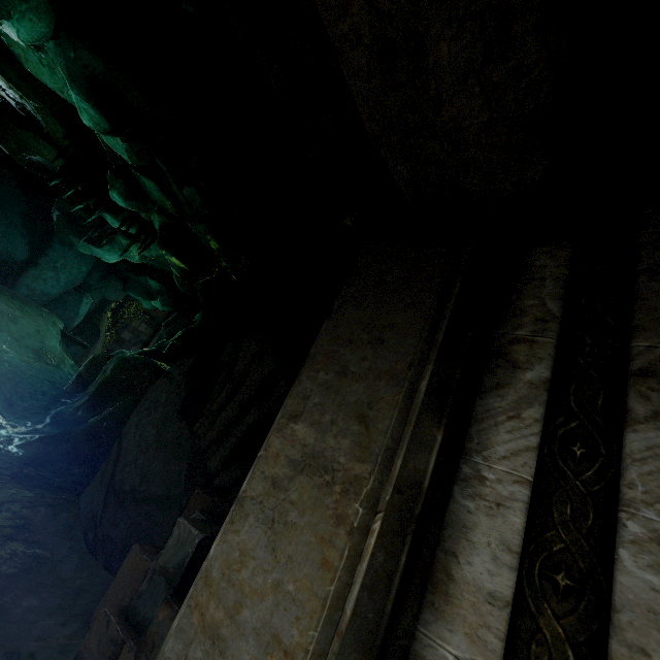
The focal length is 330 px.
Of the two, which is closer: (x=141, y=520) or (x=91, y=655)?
(x=91, y=655)

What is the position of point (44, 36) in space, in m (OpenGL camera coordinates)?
(-6.41, 6.59, -7.41)

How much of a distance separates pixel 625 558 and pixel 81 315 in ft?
94.8

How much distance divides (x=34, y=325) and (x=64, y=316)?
464 centimetres

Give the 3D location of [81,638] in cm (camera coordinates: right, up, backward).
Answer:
(-205, -255, -273)

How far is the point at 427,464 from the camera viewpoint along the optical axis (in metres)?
1.12

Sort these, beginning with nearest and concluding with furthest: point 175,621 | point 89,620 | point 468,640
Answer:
point 468,640
point 175,621
point 89,620

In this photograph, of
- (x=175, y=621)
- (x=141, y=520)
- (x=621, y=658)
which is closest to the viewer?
(x=621, y=658)

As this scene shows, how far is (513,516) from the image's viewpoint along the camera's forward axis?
0.92 m

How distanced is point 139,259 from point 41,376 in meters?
9.45

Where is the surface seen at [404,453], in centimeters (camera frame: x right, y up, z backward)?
(25, -42, -112)

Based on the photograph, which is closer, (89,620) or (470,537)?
(470,537)

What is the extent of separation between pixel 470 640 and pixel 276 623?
522 millimetres

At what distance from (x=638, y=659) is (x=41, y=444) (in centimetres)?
993

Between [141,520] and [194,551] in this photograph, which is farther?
[141,520]

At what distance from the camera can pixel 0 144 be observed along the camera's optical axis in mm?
16203

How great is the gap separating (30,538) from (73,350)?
21.7 m

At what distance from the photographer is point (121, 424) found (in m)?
8.52

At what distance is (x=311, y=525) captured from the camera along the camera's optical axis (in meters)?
1.05

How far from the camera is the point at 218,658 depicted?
968 mm

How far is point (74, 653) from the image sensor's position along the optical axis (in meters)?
2.58

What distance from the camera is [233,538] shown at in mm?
1159

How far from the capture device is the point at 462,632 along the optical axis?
2.77 ft
